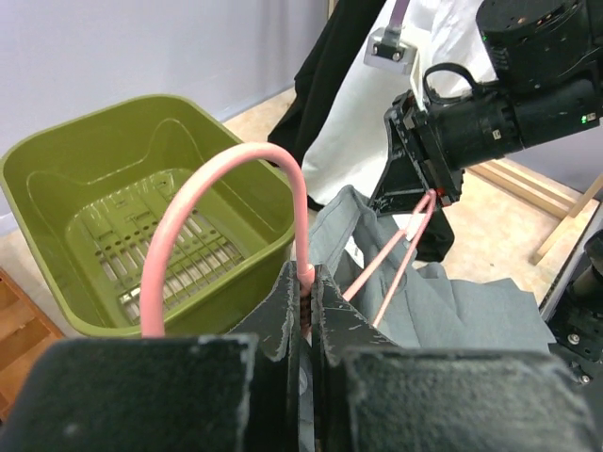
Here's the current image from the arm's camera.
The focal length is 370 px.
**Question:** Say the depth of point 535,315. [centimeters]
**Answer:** The camera is 47.9 cm from point 535,315.

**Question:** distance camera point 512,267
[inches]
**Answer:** The depth is 23.1 in.

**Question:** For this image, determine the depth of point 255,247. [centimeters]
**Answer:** It's about 57.7 cm away.

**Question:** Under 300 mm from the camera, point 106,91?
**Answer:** no

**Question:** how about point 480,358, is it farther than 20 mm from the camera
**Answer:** yes

